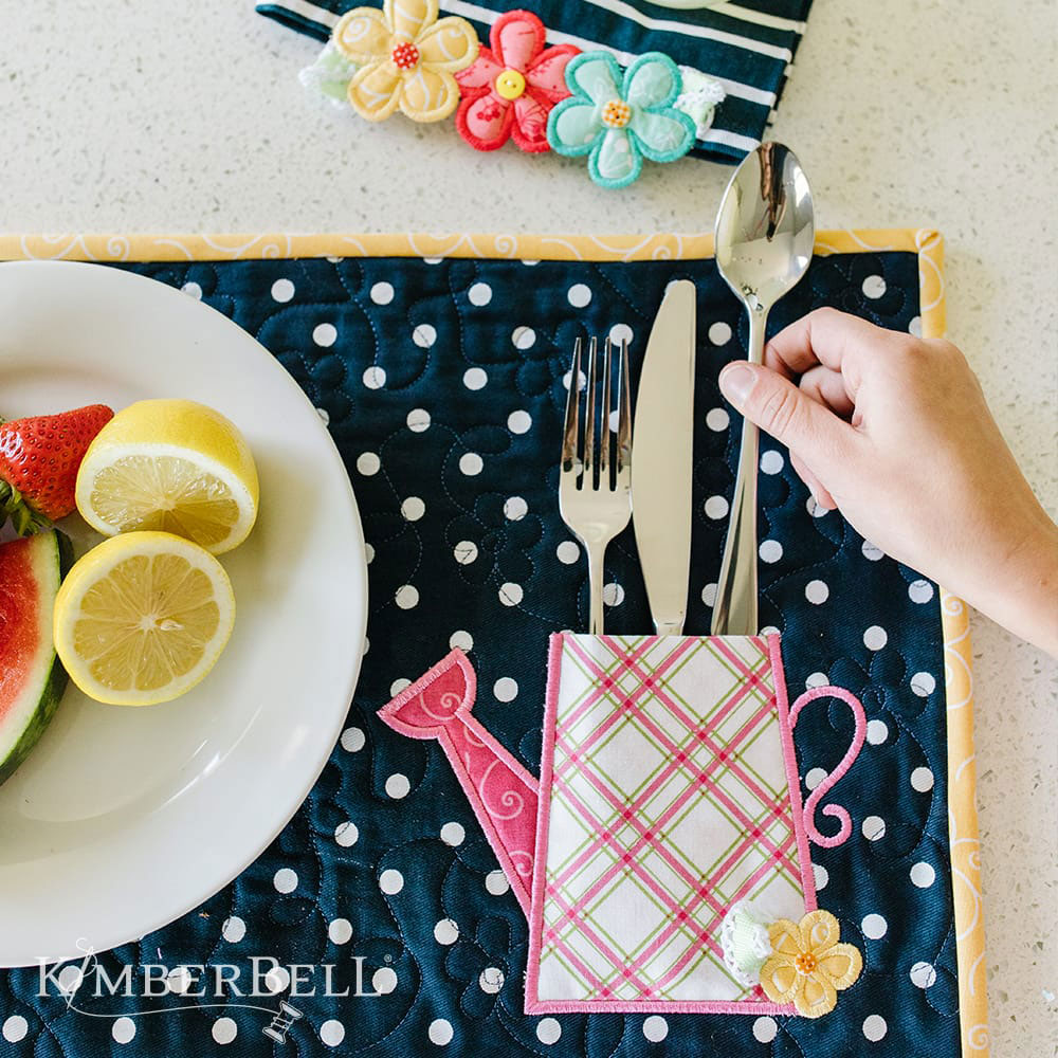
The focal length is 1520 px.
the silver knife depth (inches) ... 21.6
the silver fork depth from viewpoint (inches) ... 21.6
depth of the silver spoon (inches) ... 21.9
